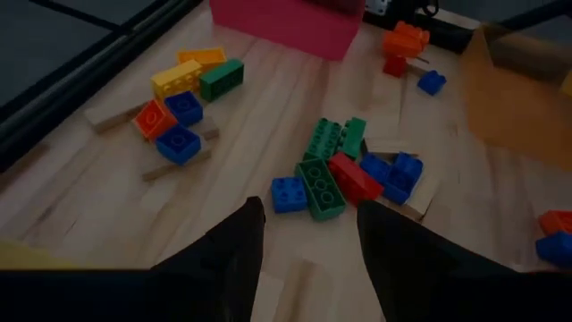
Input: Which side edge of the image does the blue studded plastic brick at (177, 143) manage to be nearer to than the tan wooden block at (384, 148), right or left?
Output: left
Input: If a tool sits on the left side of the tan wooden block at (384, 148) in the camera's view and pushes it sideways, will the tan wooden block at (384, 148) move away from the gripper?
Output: yes
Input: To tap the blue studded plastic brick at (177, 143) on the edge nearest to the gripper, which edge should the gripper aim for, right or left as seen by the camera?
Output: right
